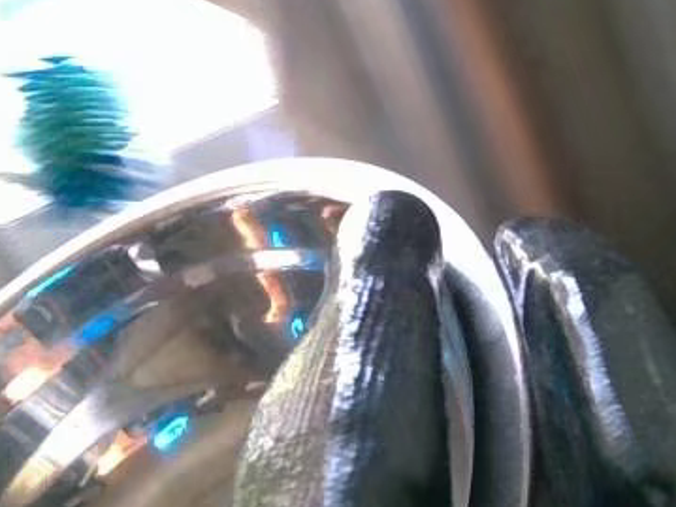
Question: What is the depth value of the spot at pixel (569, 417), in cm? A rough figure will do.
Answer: Approx. 7 cm.

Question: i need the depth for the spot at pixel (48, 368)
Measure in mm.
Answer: Approx. 170 mm.

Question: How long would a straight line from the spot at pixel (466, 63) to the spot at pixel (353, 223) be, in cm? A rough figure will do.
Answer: Approx. 20 cm.

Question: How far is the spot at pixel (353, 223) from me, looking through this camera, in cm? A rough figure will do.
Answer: Approx. 9 cm.

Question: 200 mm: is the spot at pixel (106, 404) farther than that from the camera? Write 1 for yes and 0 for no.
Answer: 0

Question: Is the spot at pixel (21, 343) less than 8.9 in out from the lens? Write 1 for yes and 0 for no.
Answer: 1

